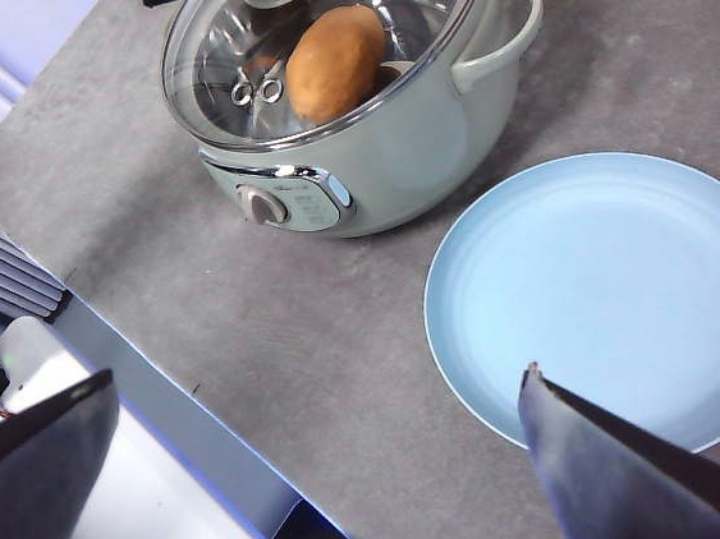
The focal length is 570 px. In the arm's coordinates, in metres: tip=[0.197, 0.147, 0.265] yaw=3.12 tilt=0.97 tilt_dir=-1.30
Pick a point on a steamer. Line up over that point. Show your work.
Steamer: pixel (388, 148)
Spot straight below the gripper: (483, 529)
Error right in the image ≈ -0.013 m
Error up in the image ≈ 0.203 m
Image right, in the arm's axes = (cos(yaw), sin(yaw)) = (cos(3.12), sin(3.12)) = (-1.000, 0.022)
Image up, in the arm's axes = (-sin(yaw), cos(yaw)) = (-0.022, -1.000)
Move = error right × image right + error up × image up = -0.013 × (-1.000, 0.022) + 0.203 × (-0.022, -1.000) = (0.009, -0.203) m
New position = tip + move = (0.197, 0.147) + (0.009, -0.203) = (0.206, -0.056) m
Length of the move = √(0.009² + (-0.203)²) = 0.203 m
Lined up already (within 0.02 m)? 0.203 ≥ 0.02, so no
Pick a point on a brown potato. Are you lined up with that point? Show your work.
Brown potato: pixel (336, 63)
Spot straight below the gripper: (483, 529)
Error right in the image ≈ -0.046 m
Error up in the image ≈ 0.295 m
Image right, in the arm's axes = (cos(yaw), sin(yaw)) = (cos(3.12), sin(3.12)) = (-1.000, 0.022)
Image up, in the arm's axes = (-sin(yaw), cos(yaw)) = (-0.022, -1.000)
Move = error right × image right + error up × image up = -0.046 × (-1.000, 0.022) + 0.295 × (-0.022, -1.000) = (0.040, -0.296) m
New position = tip + move = (0.197, 0.147) + (0.040, -0.296) = (0.237, -0.149) m
Length of the move = √(0.040² + (-0.296)²) = 0.299 m
Lined up (within 0.02 m)? 0.299 ≥ 0.02, so no
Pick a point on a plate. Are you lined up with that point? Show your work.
Plate: pixel (592, 290)
Spot straight below the gripper: (483, 529)
Error right in the image ≈ 0.089 m
Error up in the image ≈ 0.133 m
Image right, in the arm's axes = (cos(yaw), sin(yaw)) = (cos(3.12), sin(3.12)) = (-1.000, 0.022)
Image up, in the arm's axes = (-sin(yaw), cos(yaw)) = (-0.022, -1.000)
Move = error right × image right + error up × image up = 0.089 × (-1.000, 0.022) + 0.133 × (-0.022, -1.000) = (-0.092, -0.131) m
New position = tip + move = (0.197, 0.147) + (-0.092, -0.131) = (0.105, 0.016) m
Length of the move = √((-0.092)² + (-0.131)²) = 0.160 m
Lined up (within 0.02 m)? 0.160 ≥ 0.02, so no
